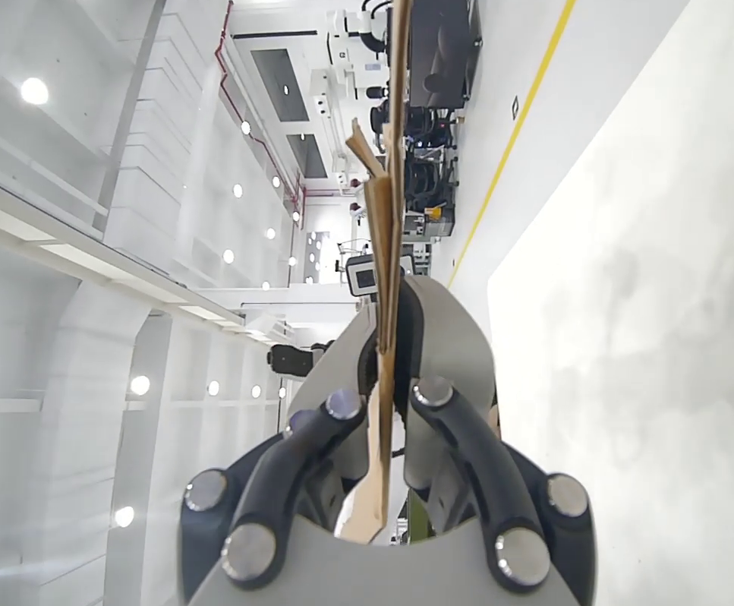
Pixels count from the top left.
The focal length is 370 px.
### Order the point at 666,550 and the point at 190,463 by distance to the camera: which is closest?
the point at 666,550

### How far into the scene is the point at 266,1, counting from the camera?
About 568 cm.

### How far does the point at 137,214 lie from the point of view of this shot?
Around 443 cm.

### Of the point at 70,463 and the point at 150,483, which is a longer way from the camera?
The point at 150,483 sits farther back.

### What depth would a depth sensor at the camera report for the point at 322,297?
I'd say 599 cm.

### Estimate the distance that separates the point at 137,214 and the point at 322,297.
My estimate is 270 cm.

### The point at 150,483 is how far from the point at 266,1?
It's about 731 cm.

